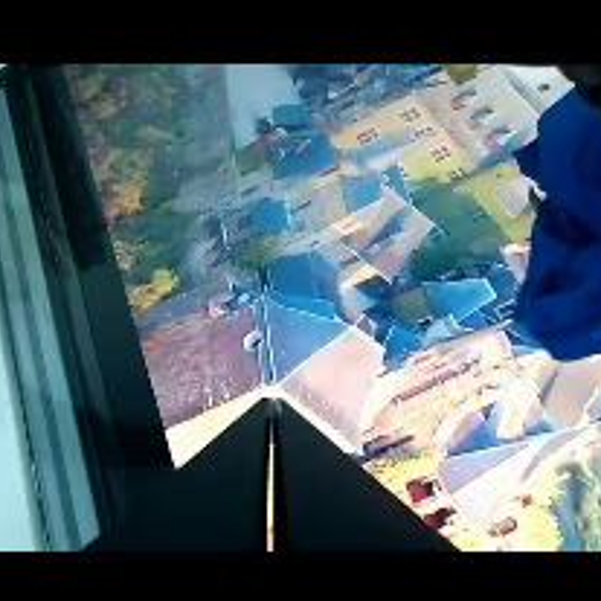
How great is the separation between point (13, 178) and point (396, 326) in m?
0.415

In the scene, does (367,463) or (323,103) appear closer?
(367,463)

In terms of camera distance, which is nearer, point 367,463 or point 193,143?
point 367,463

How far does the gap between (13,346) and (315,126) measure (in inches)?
13.16

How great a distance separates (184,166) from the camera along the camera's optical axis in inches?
24.67

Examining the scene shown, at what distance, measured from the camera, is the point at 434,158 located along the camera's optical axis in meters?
0.585

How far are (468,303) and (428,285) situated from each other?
0.108ft

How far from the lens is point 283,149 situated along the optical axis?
24.33 inches

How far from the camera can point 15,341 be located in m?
0.559

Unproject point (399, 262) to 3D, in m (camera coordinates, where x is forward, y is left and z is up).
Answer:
(0.528, -0.077, 0.029)

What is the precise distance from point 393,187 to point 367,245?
6.5 centimetres

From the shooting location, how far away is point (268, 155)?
61.7 cm

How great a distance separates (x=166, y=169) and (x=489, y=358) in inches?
13.48

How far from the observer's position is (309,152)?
611 mm

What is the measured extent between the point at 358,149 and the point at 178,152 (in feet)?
0.560

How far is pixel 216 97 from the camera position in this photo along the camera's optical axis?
2.198ft

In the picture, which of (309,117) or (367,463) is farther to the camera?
(309,117)

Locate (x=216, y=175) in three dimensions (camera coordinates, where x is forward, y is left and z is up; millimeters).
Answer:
(613, 77, 114)

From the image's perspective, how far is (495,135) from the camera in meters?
0.589

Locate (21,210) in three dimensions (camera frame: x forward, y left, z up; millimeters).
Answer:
(636, 268, 87)

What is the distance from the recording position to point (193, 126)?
2.147ft
